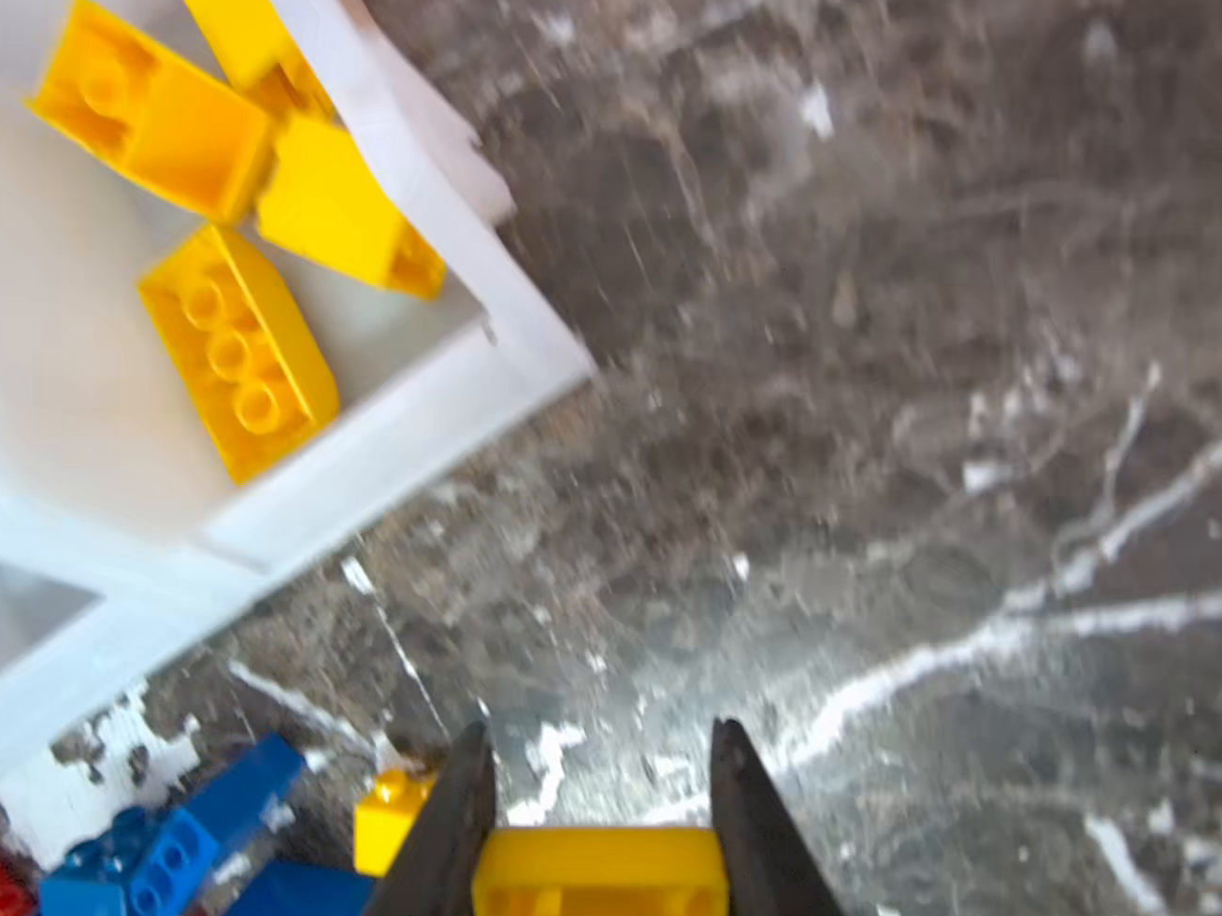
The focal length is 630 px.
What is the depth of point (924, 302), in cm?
16.9
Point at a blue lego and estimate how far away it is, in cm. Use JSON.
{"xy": [217, 822], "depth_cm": 18.0}
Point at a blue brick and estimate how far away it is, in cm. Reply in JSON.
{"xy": [86, 910], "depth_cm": 19.3}
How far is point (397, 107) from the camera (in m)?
0.11
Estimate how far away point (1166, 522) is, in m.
0.16
